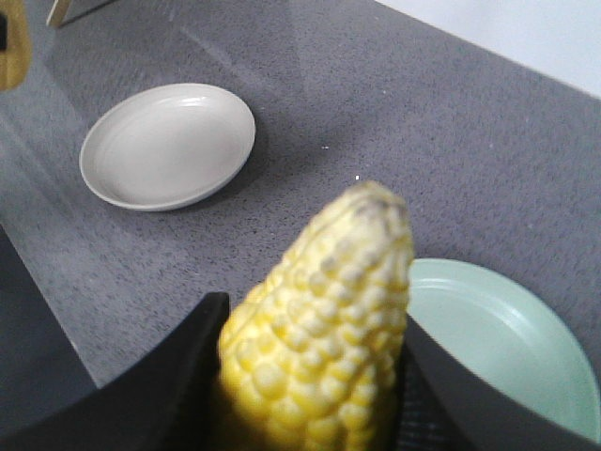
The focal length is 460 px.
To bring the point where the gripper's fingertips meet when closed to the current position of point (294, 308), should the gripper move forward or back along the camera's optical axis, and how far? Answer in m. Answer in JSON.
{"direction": "back", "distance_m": 0.044}

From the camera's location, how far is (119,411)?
0.219 feet

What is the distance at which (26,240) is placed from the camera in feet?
1.605

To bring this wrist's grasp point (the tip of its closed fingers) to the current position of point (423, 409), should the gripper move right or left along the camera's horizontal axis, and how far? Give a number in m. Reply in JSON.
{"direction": "right", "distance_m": 0.020}

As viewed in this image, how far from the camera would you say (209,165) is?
20.30 inches

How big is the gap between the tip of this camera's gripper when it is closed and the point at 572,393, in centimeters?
30.2

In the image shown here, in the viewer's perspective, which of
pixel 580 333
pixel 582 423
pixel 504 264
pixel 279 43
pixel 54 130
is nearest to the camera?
pixel 582 423

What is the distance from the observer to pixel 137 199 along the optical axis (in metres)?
0.491

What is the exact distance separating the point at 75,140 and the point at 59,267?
0.190m

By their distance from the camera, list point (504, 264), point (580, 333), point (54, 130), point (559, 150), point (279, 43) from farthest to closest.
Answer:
point (279, 43) > point (54, 130) > point (559, 150) > point (504, 264) > point (580, 333)

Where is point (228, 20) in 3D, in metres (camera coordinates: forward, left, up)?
(0.723, 0.111, 0.292)

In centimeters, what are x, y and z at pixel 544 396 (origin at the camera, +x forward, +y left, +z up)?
(33.7, -17.5, -13.5)

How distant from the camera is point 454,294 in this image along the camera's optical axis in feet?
1.277

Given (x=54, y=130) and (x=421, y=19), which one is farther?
(x=421, y=19)

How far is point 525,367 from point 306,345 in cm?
33.6

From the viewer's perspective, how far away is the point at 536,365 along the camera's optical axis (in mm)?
350

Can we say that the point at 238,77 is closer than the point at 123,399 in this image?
No

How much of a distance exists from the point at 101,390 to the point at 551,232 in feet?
1.444

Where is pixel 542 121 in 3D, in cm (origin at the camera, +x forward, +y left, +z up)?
(51.6, -26.6, 9.6)

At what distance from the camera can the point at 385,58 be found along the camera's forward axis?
0.617 metres

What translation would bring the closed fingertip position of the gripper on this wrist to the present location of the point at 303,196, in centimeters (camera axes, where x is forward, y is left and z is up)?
(36.3, -0.3, 4.3)

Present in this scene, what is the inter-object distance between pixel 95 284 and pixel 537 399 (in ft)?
1.263

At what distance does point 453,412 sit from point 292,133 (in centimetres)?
49.3

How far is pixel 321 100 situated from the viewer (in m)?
0.579

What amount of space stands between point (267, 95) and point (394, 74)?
0.164 m

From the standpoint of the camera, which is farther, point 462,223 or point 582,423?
point 462,223

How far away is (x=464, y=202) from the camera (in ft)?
1.506
